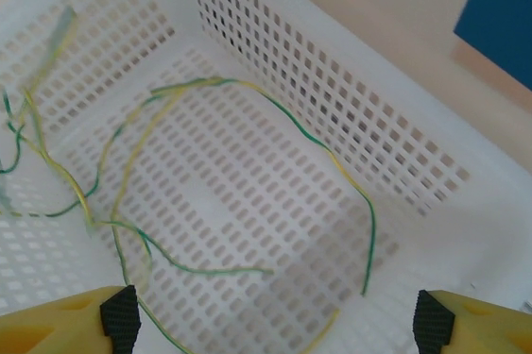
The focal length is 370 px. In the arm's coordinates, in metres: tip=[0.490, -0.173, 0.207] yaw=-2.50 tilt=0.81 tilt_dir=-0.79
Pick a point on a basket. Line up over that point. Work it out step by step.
Basket: pixel (231, 190)
Spot straight below the gripper: (313, 304)
Gap right in the image ~ -0.062 m
Gap up in the image ~ 0.086 m
Image right, in the arm's axes = (cos(yaw), sin(yaw)) = (cos(-2.50), sin(-2.50)) = (-0.801, -0.598)
Image up, in the arm's axes = (-sin(yaw), cos(yaw)) = (0.598, -0.801)
Move = gap right * image right + gap up * image up = -0.062 * (-0.801, -0.598) + 0.086 * (0.598, -0.801) = (0.101, -0.032) m
Target = tip + move = (0.490, -0.173) + (0.101, -0.032) = (0.591, -0.205) m
Distance to move = sqrt(0.101**2 + (-0.032)**2) = 0.106 m
Lined up before the move (within 0.02 m)? 0.106 >= 0.02, so no
